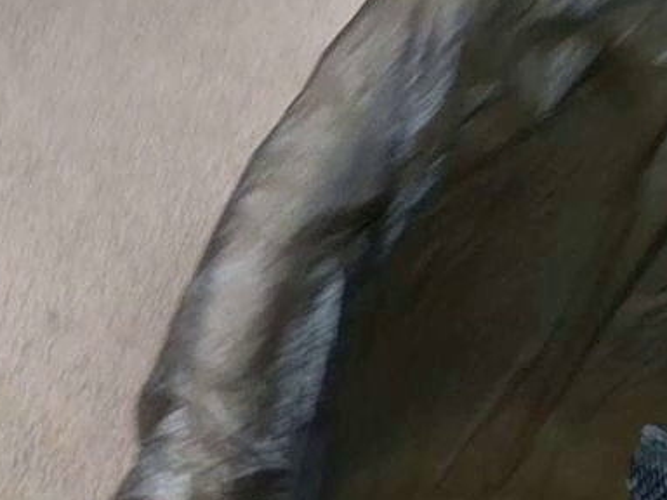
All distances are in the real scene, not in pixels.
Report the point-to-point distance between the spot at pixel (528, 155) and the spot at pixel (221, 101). About 32.9cm.
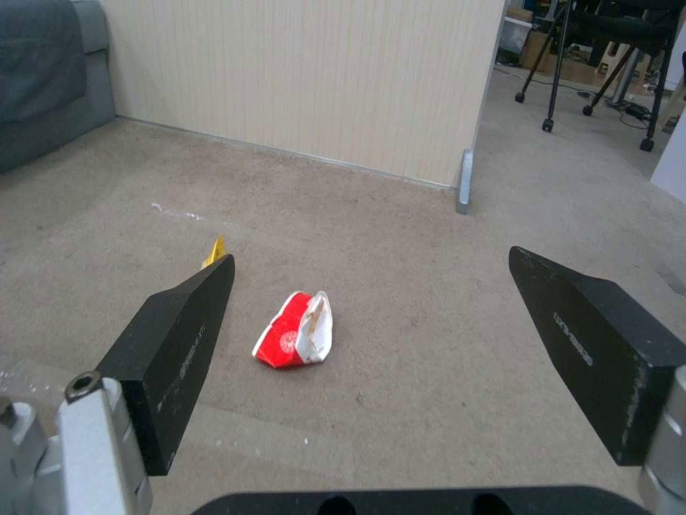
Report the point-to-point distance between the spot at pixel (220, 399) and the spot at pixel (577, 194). About 137.3cm.
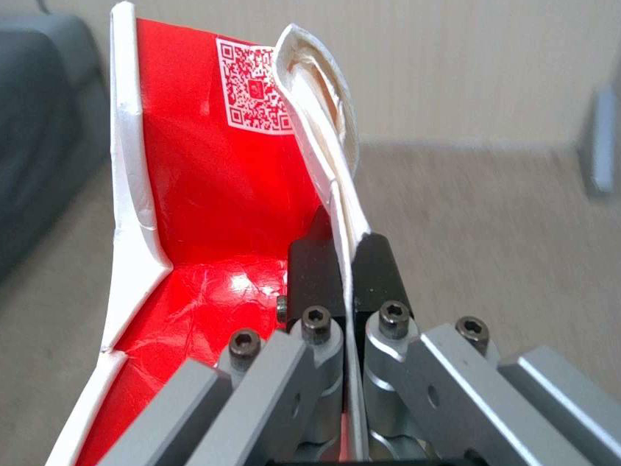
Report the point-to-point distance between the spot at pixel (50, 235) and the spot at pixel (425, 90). About 85.8cm.
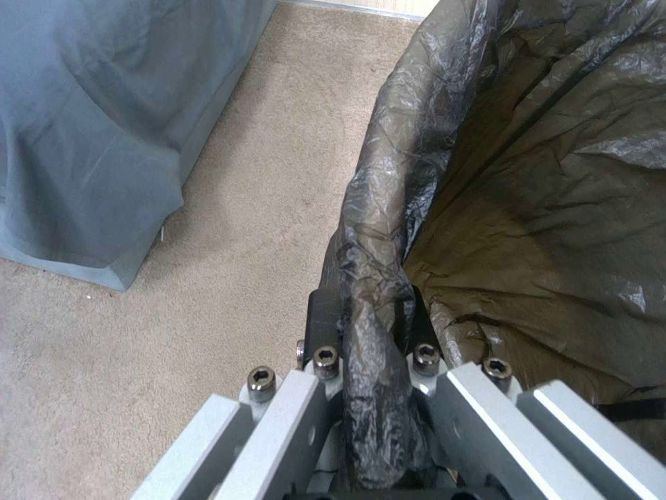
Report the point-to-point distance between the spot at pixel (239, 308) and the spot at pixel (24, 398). About 31.5cm.
